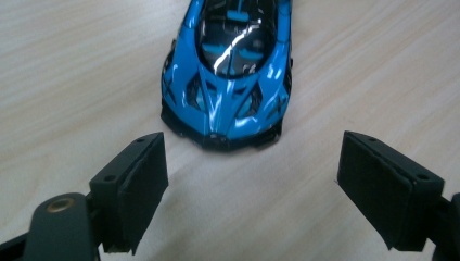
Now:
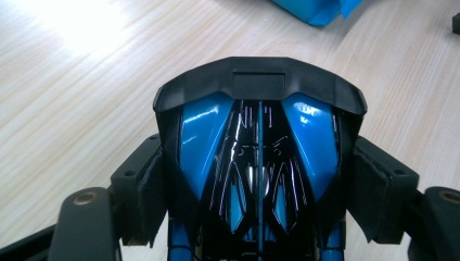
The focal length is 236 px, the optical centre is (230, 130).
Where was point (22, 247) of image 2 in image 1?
on the gripper
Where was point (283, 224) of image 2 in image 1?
out of view
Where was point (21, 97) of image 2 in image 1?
out of view
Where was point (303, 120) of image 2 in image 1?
out of view
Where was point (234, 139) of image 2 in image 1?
out of view
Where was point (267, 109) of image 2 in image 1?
out of view
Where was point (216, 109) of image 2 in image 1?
out of view
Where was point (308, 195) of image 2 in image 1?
out of view
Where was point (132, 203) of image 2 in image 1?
on the gripper
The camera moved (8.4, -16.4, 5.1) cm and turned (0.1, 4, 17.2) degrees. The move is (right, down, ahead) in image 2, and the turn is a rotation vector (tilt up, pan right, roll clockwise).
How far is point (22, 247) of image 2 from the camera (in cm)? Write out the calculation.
In image 1: it moves with the camera, so can't triangulate
Depth: about 5.3 cm
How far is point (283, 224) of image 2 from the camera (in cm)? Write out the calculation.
In image 1: out of view, so can't triangulate
Depth: about 7.5 cm
